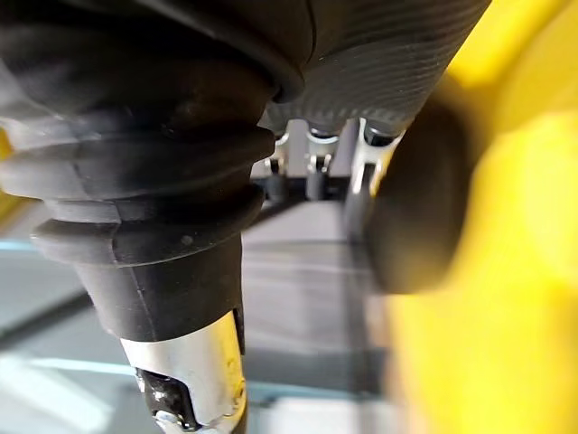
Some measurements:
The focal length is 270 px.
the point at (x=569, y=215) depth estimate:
12.7 cm
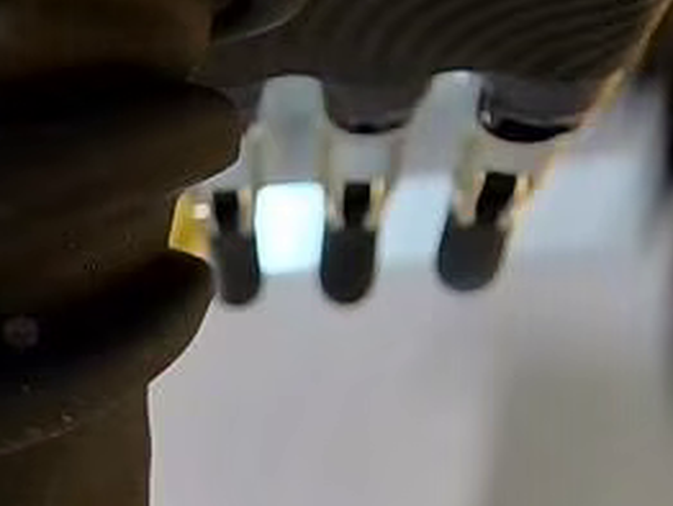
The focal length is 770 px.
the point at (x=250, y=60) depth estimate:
10.0 cm
